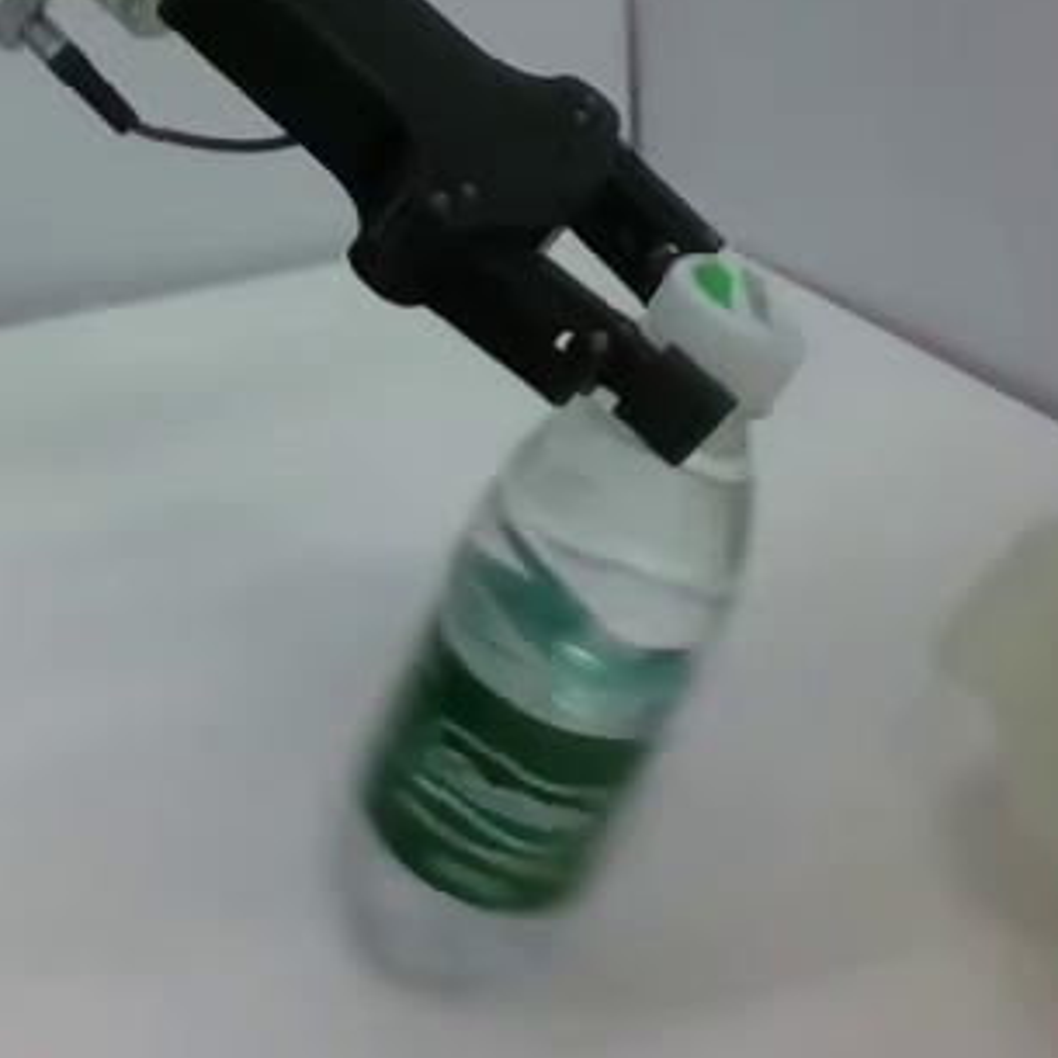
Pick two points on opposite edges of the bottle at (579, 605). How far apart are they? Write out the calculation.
Actual span: about 19.1 cm
Endpoints: (389, 970), (753, 272)
Apparent span = sqrt((753 - 389)^2 + (970 - 272)^2) = 787 px
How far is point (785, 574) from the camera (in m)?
0.671
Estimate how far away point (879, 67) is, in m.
0.823
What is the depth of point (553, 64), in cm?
98.3
